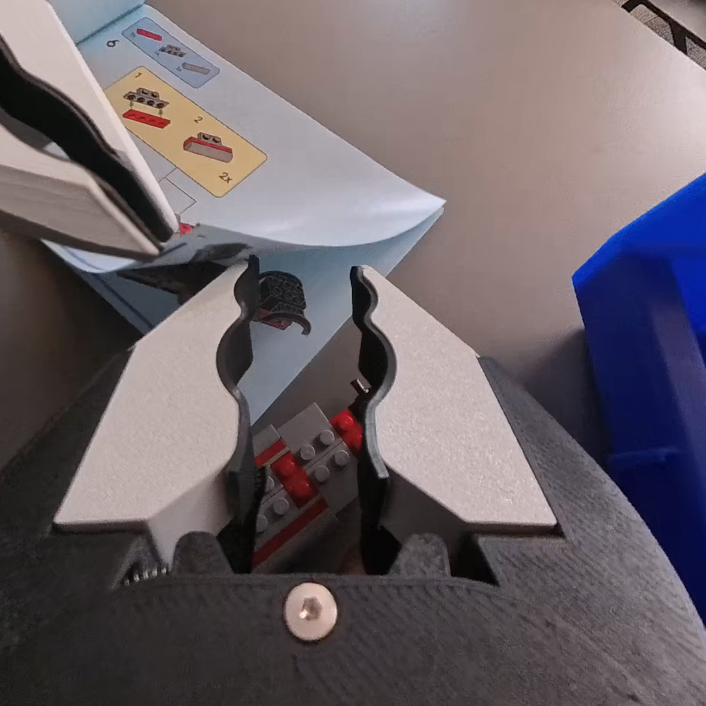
Between the spot at pixel (x=229, y=67) and the spot at pixel (x=684, y=434), the more distant from the lens is the spot at pixel (x=229, y=67).
Of the spot at pixel (x=541, y=419) and the spot at pixel (x=518, y=172), the one nearer the lens is the spot at pixel (x=541, y=419).
Of the spot at pixel (x=150, y=177) and the spot at pixel (x=419, y=184), the one farther from the camera is the spot at pixel (x=419, y=184).
In this image, the depth of the spot at pixel (x=419, y=488) is roughly 2.8 in.
